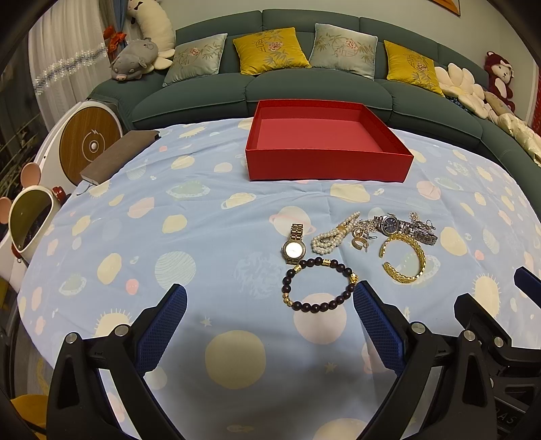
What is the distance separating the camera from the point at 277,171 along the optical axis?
272mm

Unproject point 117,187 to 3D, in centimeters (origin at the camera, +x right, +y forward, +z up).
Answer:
(-28.8, 30.9, 7.4)

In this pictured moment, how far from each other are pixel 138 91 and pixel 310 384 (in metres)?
1.48

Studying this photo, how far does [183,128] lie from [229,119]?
0.12 m

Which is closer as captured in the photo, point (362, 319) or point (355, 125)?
point (362, 319)

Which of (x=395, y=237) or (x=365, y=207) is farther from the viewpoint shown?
(x=365, y=207)

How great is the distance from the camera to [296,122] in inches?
16.31

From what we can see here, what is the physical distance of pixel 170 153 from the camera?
1.193ft

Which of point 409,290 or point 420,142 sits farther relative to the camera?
point 420,142

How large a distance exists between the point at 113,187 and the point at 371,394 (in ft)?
1.57

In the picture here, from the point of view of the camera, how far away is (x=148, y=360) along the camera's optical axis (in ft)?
0.20

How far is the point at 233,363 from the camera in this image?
0.466 ft

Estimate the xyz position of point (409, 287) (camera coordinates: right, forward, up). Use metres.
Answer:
(0.138, 0.172, -0.060)

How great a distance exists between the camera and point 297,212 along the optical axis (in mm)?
242

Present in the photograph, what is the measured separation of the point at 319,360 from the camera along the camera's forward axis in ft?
0.46

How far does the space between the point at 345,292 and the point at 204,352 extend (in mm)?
134

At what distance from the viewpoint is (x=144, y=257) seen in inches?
8.26

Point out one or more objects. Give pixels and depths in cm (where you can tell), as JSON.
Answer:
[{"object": "red box", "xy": [330, 168], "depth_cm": 26.4}, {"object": "gold watch", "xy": [294, 244], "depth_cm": 20.3}, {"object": "tabletop", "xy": [135, 237], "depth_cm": 23.0}, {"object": "small ring", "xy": [360, 242]}, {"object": "bead bracelet", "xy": [318, 283]}, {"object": "pearls", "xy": [333, 234], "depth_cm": 21.1}]
